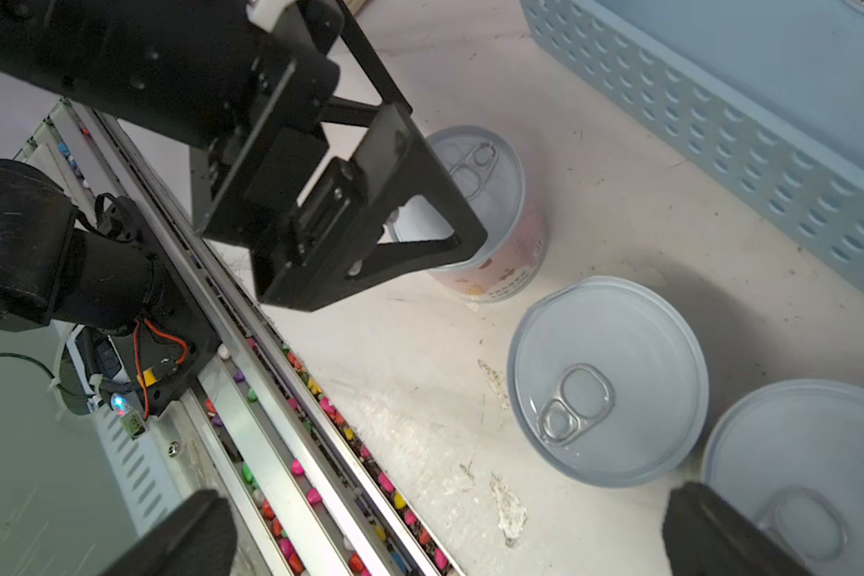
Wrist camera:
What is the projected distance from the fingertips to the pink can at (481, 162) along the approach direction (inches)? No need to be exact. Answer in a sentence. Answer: The approach-axis offset between the TCP and the pink can at (481, 162) is 7 in.
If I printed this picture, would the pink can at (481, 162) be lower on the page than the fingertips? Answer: No.
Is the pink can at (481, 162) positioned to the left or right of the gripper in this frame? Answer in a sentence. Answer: Relative to my fingers, the pink can at (481, 162) is on my right.
